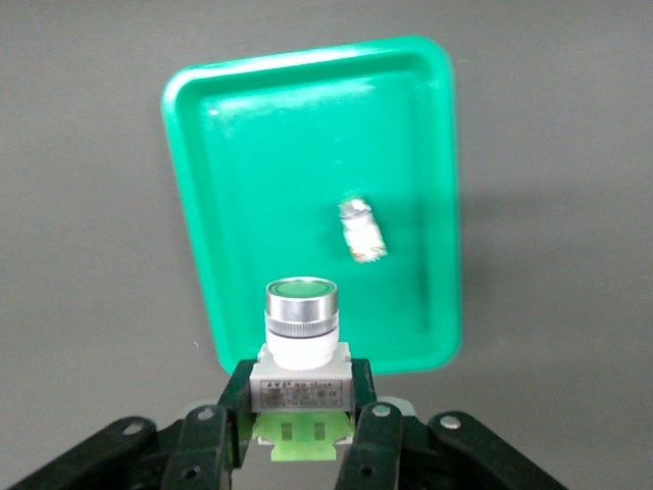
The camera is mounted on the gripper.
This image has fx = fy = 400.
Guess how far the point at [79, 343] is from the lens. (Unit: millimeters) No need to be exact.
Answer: 473 mm
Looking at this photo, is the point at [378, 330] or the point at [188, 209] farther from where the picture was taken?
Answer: the point at [378, 330]
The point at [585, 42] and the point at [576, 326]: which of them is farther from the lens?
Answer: the point at [576, 326]
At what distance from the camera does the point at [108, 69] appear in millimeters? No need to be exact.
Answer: 380 mm
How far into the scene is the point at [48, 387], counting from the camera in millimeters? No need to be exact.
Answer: 493 mm
